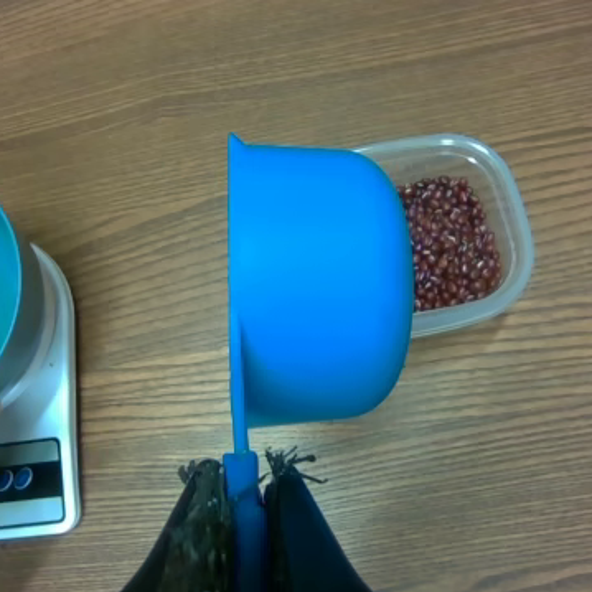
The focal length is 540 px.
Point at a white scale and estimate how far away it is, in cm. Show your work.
Pixel: (27, 508)
Endpoints: (20, 535), (49, 257)
Span in pixels = √((49 − 20)² + (535 − 257)²) = 280 px
Actual span ≈ 19.3 cm
Distance from the camera = focal length × actual span ÷ span in pixels = 540 × 19.3 ÷ 280 = 37.2 cm
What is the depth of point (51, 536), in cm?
36.5
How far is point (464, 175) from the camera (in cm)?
33.4
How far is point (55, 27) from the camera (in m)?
0.49
